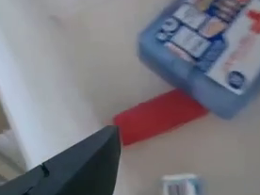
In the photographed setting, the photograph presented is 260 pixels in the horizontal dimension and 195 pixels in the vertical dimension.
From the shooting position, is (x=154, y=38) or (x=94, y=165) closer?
(x=94, y=165)

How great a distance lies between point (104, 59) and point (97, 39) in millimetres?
30

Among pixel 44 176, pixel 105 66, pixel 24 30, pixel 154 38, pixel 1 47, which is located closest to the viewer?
pixel 44 176

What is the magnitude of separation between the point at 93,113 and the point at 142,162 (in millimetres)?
81

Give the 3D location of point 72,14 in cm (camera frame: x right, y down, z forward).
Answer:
(-7.0, -10.6, 40.5)

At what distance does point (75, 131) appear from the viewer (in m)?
0.258

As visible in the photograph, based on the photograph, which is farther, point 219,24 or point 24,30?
point 219,24

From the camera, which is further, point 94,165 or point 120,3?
point 120,3

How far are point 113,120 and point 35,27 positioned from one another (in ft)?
0.432

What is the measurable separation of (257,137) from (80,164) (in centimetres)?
31.5

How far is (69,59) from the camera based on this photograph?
38.8 cm

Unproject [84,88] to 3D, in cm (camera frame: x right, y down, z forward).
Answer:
(-5.3, -1.2, 38.5)

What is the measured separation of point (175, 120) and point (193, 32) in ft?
0.335

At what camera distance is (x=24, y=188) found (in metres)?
0.067

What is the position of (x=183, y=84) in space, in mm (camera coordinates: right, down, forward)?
(59, -14, 331)

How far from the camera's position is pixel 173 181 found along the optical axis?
31.0 centimetres

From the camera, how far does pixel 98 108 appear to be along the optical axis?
1.244ft

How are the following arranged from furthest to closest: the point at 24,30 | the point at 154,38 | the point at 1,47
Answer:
the point at 154,38
the point at 24,30
the point at 1,47

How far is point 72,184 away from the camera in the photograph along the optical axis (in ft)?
0.231

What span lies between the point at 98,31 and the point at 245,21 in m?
0.186

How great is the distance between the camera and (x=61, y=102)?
0.265m

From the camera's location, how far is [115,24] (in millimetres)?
407

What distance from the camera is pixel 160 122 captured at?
0.352 m
